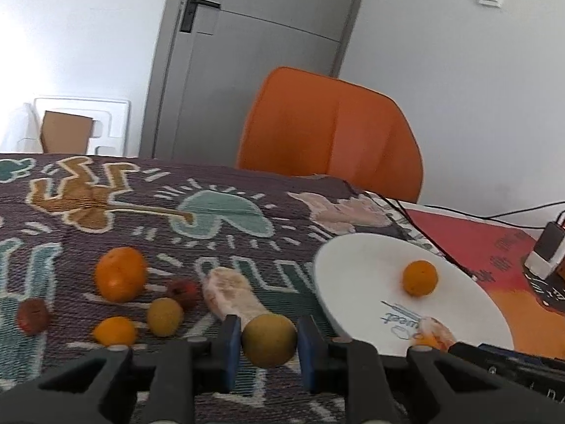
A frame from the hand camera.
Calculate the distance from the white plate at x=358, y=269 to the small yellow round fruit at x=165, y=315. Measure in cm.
20 cm
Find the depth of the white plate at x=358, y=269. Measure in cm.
35 cm
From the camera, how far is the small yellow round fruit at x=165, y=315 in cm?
24 cm
